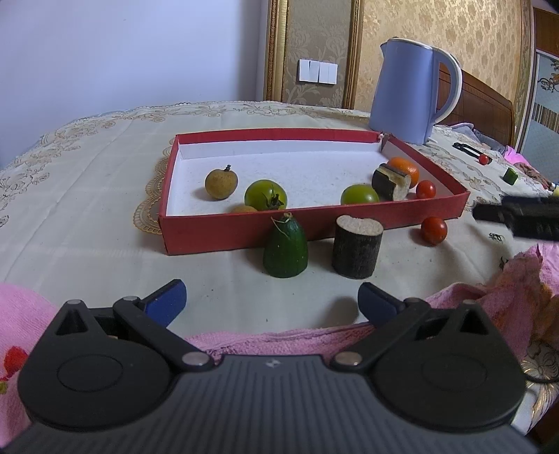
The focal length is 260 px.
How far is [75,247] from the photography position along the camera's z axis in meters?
0.17

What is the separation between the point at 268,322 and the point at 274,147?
0.821 ft

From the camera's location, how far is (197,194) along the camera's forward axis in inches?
9.55

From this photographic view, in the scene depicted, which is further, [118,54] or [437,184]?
[118,54]

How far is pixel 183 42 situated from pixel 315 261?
0.94 meters

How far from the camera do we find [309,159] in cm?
33.1

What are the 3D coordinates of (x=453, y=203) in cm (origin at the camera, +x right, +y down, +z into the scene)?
(18.8, -1.8, 22.2)

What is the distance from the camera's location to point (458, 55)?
1057 mm

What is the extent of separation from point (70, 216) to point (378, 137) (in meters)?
0.42

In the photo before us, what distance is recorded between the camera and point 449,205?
22.1 cm

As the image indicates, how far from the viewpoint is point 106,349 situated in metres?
0.06

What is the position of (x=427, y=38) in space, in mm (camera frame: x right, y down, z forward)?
(833, -979, 952)

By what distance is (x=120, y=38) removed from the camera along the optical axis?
63.4 cm

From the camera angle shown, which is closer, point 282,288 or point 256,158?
point 282,288

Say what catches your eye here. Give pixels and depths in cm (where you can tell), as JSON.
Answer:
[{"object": "pink towel", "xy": [489, 297]}, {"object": "longan", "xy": [220, 184], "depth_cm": 22.6}, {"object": "red cherry tomato", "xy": [425, 189], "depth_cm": 25.5}, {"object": "red box", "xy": [244, 231], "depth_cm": 17.4}, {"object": "cane stump", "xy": [356, 246], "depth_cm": 16.1}, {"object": "blue kettle", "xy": [412, 94], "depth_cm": 43.2}]

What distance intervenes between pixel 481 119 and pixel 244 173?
1928 millimetres

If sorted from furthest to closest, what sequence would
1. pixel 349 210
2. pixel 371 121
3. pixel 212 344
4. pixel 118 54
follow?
1. pixel 118 54
2. pixel 371 121
3. pixel 349 210
4. pixel 212 344

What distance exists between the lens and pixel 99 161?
31.3 centimetres
